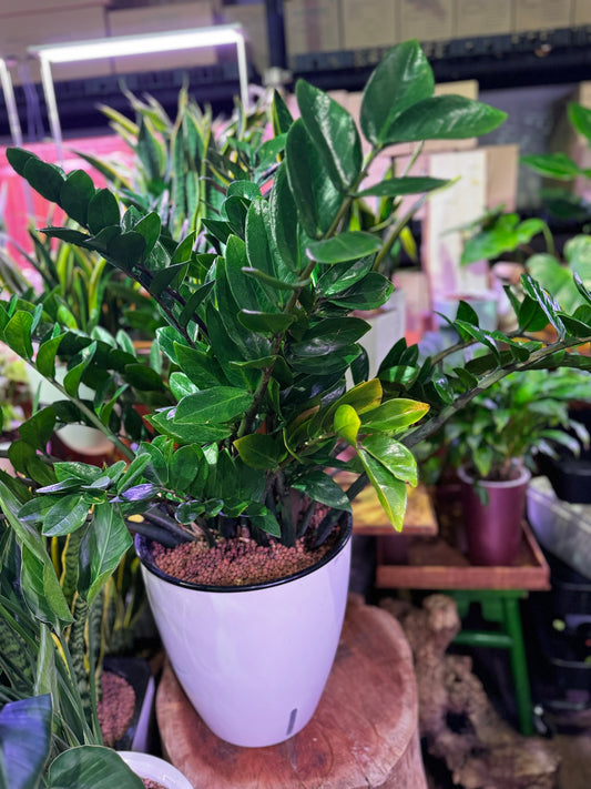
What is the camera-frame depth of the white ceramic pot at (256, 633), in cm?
49.0
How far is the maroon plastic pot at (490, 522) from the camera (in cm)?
100.9
